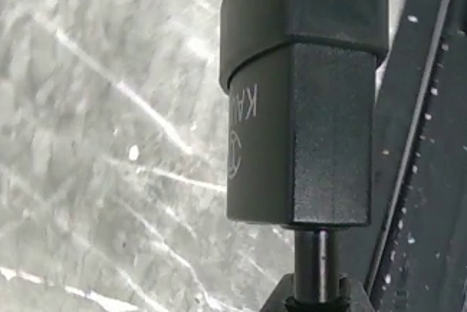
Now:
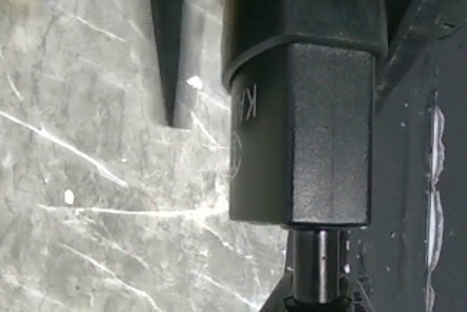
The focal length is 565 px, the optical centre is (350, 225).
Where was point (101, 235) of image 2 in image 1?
[157, 197]
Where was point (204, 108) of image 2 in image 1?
hidden
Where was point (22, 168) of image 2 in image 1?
[94, 116]
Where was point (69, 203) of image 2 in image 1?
[132, 159]
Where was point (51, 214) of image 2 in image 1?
[112, 167]
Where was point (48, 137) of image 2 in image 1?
[124, 90]
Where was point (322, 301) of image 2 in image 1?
on the gripper
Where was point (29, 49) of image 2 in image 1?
[124, 2]
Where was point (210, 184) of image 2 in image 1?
hidden
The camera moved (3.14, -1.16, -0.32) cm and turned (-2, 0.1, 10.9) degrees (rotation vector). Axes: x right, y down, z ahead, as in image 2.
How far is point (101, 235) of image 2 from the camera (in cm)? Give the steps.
Same point in image 1: (157, 197)
Lens distortion: small
Without the rotation = (157, 197) rotated by (2, -0.1, -10.9) degrees = (152, 214)
Shift in x = 152 − 101 = 51 px
Pixels from centre = 152 − 350 = -198 px
Depth = (focal length × move right − pixels from centre × move ahead) ÷ shift = (565 × 3.14 − (-198) × (-0.32)) ÷ 51 = (1774.1 − 63.36) ÷ 51 = 1710.74 ÷ 51 = 33.5 cm
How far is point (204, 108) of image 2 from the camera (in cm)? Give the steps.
Same point in image 1: hidden, so can't triangulate
Estimated depth ≈ 36.6 cm
